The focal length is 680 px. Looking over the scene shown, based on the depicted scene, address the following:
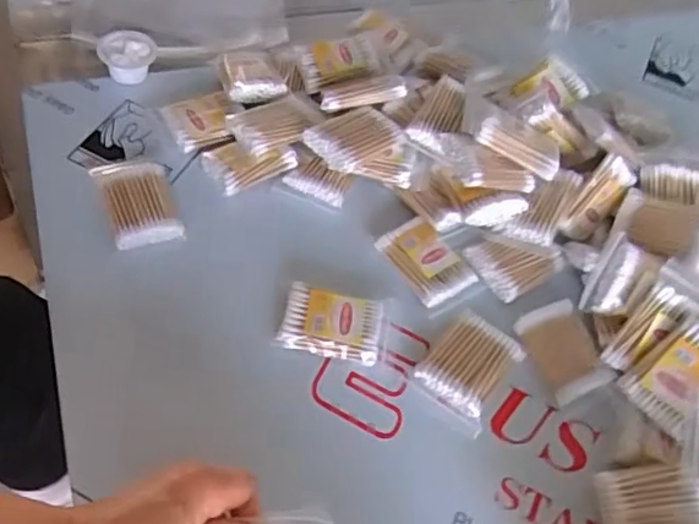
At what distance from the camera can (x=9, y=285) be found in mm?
484

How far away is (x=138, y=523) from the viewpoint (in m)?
0.34

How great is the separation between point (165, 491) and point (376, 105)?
15.09 inches

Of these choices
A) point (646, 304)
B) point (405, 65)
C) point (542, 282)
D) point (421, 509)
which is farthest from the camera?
point (405, 65)

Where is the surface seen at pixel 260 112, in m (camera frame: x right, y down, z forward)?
(-0.083, -0.136, 0.613)

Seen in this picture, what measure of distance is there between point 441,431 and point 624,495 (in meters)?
0.13

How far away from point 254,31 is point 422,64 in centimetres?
17.3

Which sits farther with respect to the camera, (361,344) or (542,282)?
(542,282)

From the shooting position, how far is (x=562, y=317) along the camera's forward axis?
1.849 ft

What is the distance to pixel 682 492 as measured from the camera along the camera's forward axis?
0.49 m

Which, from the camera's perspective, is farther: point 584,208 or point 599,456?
point 584,208

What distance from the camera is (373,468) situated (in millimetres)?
485

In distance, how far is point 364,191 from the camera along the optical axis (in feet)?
2.02

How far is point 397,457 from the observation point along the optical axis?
0.49 meters

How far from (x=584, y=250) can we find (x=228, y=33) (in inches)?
15.70

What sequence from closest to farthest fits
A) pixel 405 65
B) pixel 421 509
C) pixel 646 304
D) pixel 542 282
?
pixel 421 509 < pixel 646 304 < pixel 542 282 < pixel 405 65

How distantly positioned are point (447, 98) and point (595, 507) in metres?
0.35

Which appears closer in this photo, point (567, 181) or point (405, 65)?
point (567, 181)

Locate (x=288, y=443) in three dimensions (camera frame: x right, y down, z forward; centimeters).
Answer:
(-4.5, 13.0, 48.8)

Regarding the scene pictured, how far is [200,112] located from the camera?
2.013 ft

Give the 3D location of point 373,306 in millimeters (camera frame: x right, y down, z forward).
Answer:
(17, 34, 533)

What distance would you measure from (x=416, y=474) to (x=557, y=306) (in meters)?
0.18

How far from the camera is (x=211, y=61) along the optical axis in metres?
0.67
